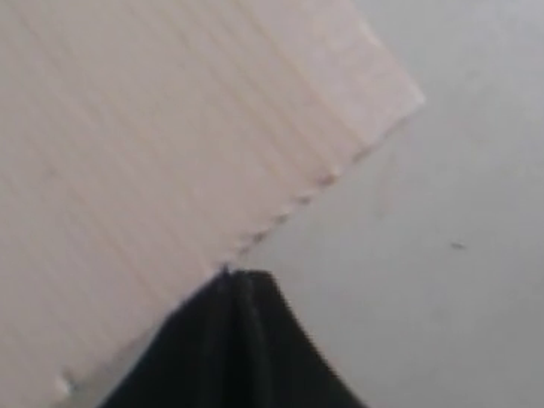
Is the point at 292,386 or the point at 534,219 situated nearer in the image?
the point at 292,386

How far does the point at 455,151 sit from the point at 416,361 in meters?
0.051

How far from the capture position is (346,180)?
0.569 feet

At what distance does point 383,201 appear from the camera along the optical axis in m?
0.175

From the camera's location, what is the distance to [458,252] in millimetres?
178

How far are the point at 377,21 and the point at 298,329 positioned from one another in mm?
107

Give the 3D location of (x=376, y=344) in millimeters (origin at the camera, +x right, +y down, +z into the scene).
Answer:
(23, 31, 169)

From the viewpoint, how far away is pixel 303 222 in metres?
0.169

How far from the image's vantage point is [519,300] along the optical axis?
18.0cm

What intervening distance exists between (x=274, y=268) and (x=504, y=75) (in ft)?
0.261

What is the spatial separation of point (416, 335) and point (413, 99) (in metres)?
0.055

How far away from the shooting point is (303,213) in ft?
0.554

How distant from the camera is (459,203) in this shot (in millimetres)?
180

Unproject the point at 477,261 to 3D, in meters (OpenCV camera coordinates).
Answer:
(0.048, 0.013, 0.179)

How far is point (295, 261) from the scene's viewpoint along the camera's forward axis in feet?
0.547

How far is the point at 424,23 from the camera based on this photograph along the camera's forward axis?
0.186 m

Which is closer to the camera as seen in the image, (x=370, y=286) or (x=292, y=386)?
(x=292, y=386)

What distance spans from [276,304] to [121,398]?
0.031m

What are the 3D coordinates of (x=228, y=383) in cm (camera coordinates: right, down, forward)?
(-0.6, 2.4, 10.2)
